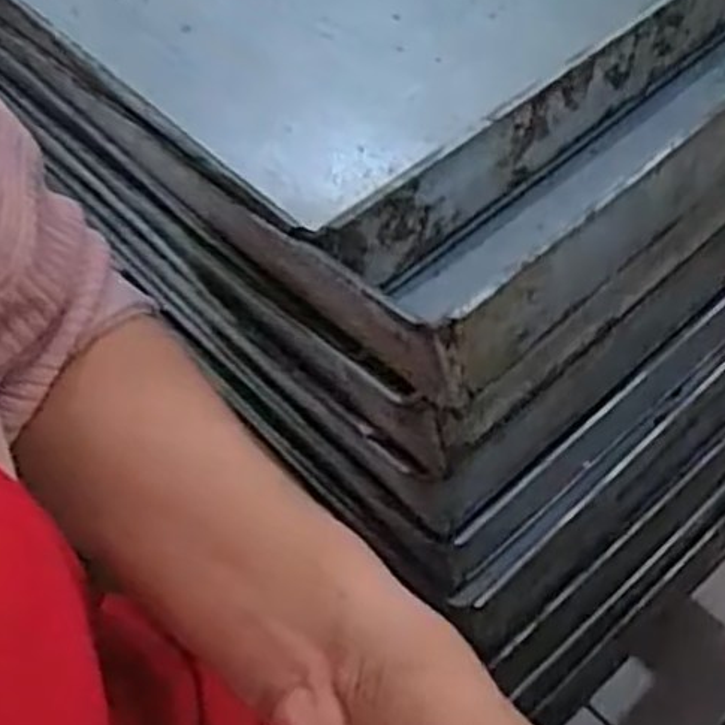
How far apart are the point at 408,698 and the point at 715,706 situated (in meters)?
0.882

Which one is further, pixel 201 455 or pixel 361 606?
pixel 201 455

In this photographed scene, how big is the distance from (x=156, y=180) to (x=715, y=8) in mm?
317

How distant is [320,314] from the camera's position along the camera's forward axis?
46.6 cm

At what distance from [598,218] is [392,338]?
9.5cm

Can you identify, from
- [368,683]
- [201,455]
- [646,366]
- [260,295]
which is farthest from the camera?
[646,366]

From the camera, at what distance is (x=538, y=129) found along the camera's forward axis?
0.459 metres

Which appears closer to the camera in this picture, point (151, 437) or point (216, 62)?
point (151, 437)

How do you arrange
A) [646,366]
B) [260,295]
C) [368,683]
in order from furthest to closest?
[646,366] > [260,295] > [368,683]

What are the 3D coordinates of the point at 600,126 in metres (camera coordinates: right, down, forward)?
(0.123, -0.123, 0.496)

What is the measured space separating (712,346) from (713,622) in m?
0.575

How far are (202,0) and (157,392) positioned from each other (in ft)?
1.187

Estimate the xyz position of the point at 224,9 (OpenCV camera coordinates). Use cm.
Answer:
(-9.1, -23.2, 63.4)

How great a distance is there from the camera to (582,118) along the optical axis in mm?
482

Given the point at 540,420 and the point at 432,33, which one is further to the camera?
the point at 432,33

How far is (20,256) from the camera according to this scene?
1.179ft

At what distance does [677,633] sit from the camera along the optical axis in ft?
3.514

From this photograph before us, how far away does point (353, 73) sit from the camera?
0.577 meters

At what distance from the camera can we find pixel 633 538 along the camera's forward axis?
0.710 meters

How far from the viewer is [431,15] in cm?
60.1

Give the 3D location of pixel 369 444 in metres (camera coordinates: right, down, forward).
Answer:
(0.004, 0.040, 0.500)

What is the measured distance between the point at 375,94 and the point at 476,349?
0.234m

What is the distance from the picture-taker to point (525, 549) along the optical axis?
58.9 centimetres
